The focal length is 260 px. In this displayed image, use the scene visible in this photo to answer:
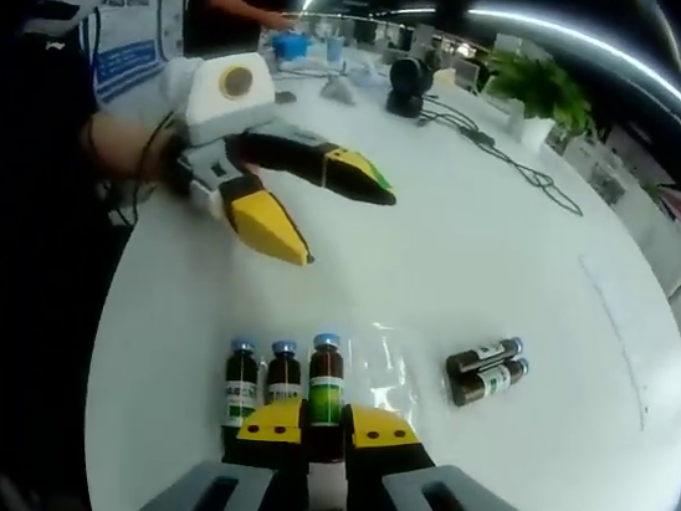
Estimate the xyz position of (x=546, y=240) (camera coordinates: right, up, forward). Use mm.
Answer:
(282, 27, 280)

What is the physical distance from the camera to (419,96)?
47.0 cm

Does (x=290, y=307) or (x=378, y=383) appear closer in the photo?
(x=378, y=383)

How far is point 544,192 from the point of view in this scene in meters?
0.39

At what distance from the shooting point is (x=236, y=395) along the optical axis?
0.367ft

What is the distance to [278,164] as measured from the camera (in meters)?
0.18

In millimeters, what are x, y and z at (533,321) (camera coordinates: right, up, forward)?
(181, -57, 191)

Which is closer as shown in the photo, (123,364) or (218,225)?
(123,364)

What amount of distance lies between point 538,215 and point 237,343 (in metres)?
0.43

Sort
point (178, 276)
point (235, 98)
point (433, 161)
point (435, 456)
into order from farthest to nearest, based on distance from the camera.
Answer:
point (433, 161), point (178, 276), point (235, 98), point (435, 456)

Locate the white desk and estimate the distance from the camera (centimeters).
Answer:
(446,244), 24.1 centimeters

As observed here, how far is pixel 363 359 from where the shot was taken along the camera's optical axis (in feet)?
0.52

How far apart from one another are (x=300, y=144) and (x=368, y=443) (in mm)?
172

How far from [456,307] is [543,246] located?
7.81 inches

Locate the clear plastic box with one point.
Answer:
[404, 362]

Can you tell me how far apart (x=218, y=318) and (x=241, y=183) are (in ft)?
0.31

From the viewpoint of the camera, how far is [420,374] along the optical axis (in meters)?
0.15

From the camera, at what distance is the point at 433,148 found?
0.40 metres

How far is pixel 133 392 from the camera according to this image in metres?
0.12
